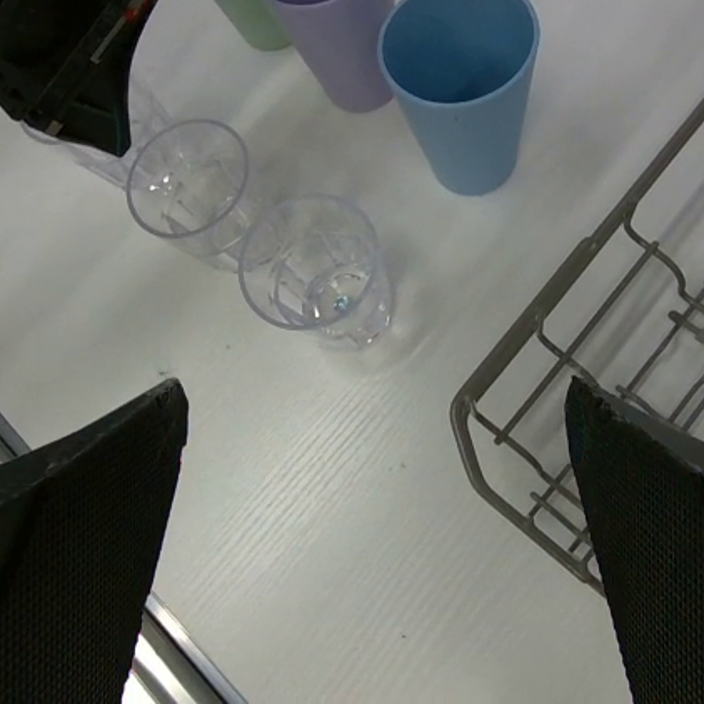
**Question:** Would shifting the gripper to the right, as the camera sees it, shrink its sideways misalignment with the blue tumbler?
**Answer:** yes

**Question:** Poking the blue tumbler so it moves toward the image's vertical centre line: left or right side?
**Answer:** right

